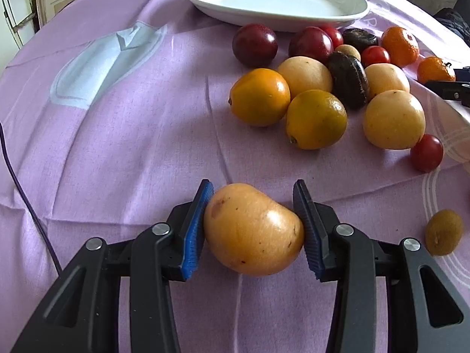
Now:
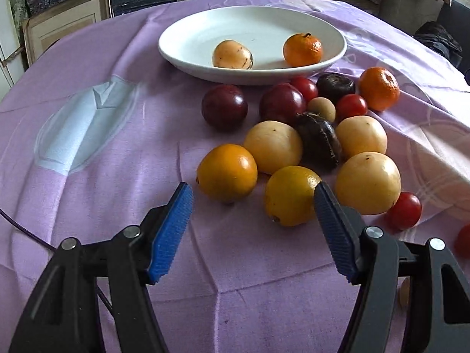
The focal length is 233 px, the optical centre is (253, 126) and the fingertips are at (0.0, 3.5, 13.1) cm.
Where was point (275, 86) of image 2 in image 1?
[305, 29]
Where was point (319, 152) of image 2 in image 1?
[347, 91]
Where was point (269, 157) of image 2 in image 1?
[301, 85]
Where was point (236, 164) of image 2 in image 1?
[271, 84]
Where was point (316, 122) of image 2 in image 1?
[347, 57]
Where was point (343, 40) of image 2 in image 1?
[365, 2]
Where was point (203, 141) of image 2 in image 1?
[232, 75]
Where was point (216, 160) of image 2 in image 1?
[250, 81]
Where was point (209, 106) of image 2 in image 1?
[240, 42]
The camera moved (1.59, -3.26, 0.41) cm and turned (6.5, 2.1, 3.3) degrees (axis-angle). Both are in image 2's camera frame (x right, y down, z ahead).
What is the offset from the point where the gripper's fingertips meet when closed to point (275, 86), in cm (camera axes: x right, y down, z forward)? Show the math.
Match in image 1: (305, 29)
Lens distortion: too large to triangulate
Estimated depth ≈ 19.6 cm
Right of the camera = (x - centre x) × depth / focal length = (275 - 253) × 19.6 / 233 = 1.9 cm
Down from the camera = (y - centre y) × depth / focal length = (86 - 126) × 19.6 / 233 = -3.4 cm
Offset = (right, down, depth) - fingertips = (1.9, -3.4, 19.6) - (0.0, 3.5, 13.1) = (1.9, -6.9, 6.5) cm
Between the fingers? no
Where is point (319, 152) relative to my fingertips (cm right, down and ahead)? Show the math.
Match in image 1: (347, 91)
Lens distortion: too large to triangulate
Estimated depth ≈ 15.8 cm
Right of the camera ≈ 4.6 cm
Down from the camera ≈ 1.9 cm
Offset = (right, down, depth) - fingertips = (4.6, 1.9, 15.8) - (0.0, 3.5, 13.1) = (4.6, -1.6, 2.7) cm
Between the fingers? no
